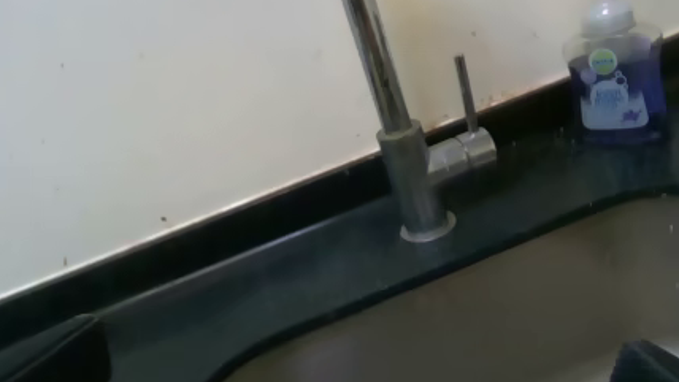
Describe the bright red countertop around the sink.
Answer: The countertop around the sink is dark, nearly black, not bright red.
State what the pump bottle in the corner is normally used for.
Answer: Dispensing hand soap
At what distance from the camera does the surface at (x=234, y=244) appear in centimetres? A rough figure will do.
Answer: ~52 cm
What depth would a depth sensor at the camera report for the surface at (x=570, y=238) in centimetres? A rough figure will do.
Answer: ~42 cm
depth check: the faucet seen at (x=413, y=178) beyond the surface at (x=308, y=157)?
Answer: No
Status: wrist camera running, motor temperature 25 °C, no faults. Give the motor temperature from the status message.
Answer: 25 °C
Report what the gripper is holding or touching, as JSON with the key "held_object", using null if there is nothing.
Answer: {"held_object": null}
